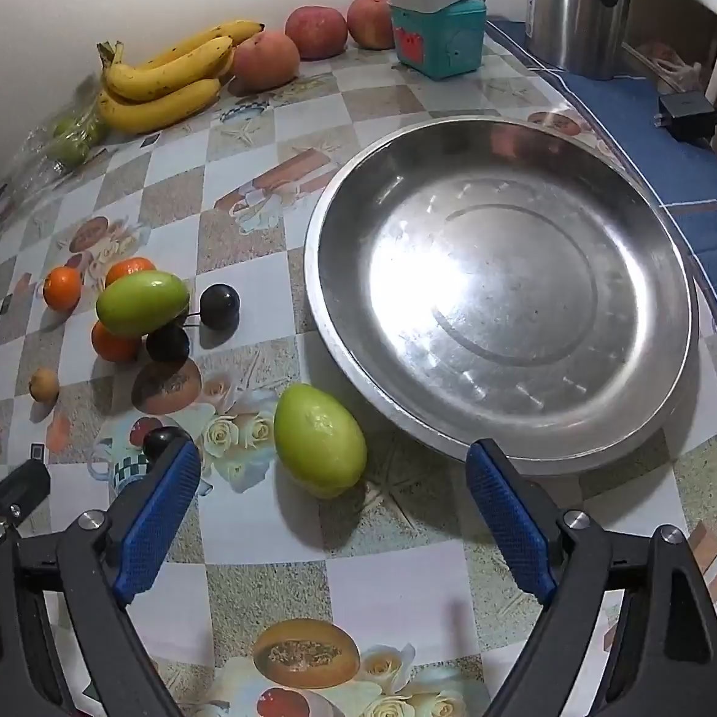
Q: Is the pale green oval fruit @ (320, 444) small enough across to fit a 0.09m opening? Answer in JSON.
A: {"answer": true}
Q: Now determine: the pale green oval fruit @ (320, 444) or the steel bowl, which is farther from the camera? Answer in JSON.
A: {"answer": "steel bowl"}
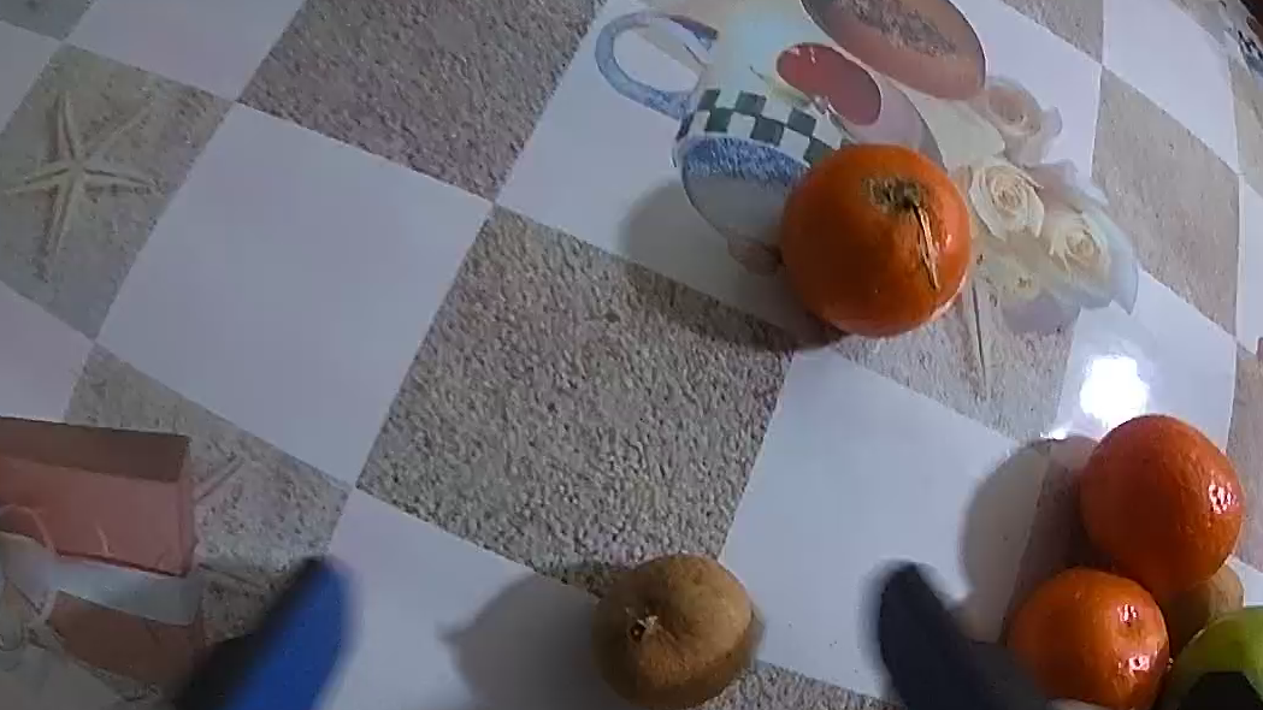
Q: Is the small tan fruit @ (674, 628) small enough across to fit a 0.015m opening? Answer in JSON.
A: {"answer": false}
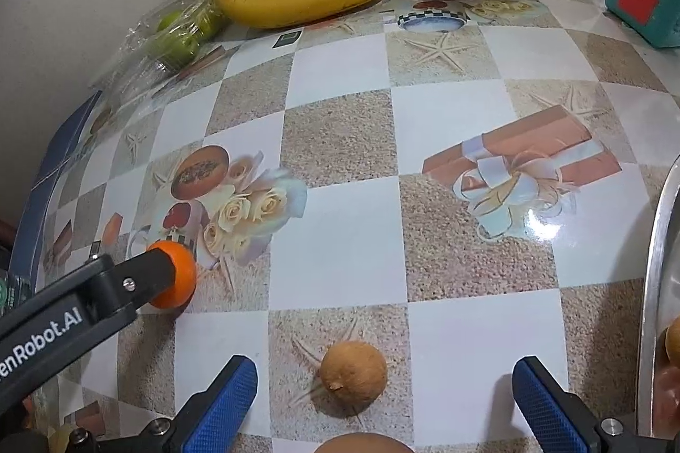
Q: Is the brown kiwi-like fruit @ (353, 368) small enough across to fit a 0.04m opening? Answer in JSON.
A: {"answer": true}
